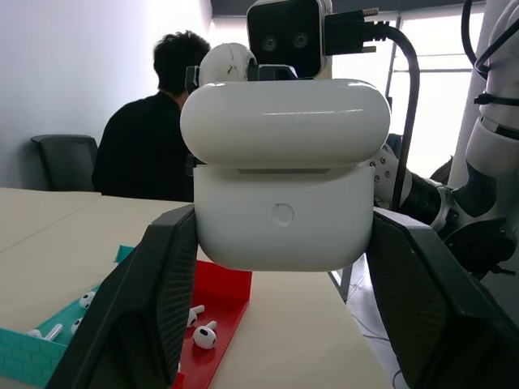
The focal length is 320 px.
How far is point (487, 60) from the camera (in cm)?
28.6
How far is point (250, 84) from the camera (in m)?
0.079
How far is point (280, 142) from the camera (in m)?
0.076
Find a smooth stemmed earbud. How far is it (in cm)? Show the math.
Location: (204, 336)
Opposite edges: (193, 335), (216, 335)
Size in pixels = 216 - 193 = 23 px
Real size ≈ 1.8 cm
Distance from the camera = focal length × real size / size in pixels = 320 × 1.8 / 23 = 25.0 cm
